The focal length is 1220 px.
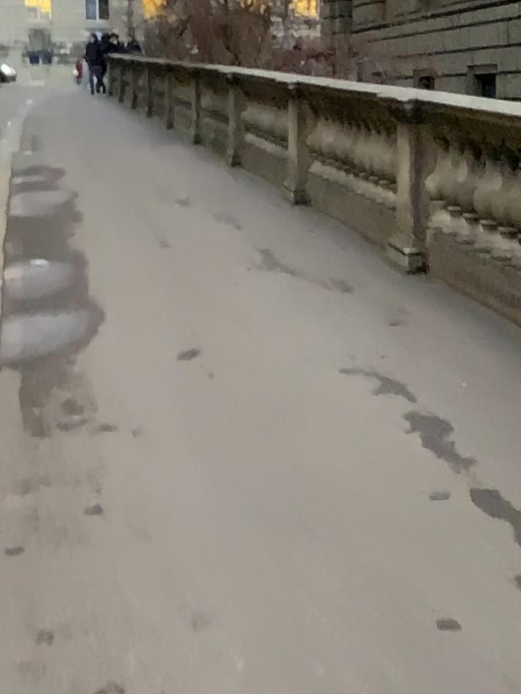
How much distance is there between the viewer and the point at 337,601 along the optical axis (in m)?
3.32

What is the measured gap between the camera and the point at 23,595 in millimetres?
3399

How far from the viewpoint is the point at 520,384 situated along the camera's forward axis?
503 centimetres

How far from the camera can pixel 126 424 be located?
4762mm

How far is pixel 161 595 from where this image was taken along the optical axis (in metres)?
3.38

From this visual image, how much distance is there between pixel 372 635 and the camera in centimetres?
313

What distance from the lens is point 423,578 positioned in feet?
11.2

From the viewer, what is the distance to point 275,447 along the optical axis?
14.7ft
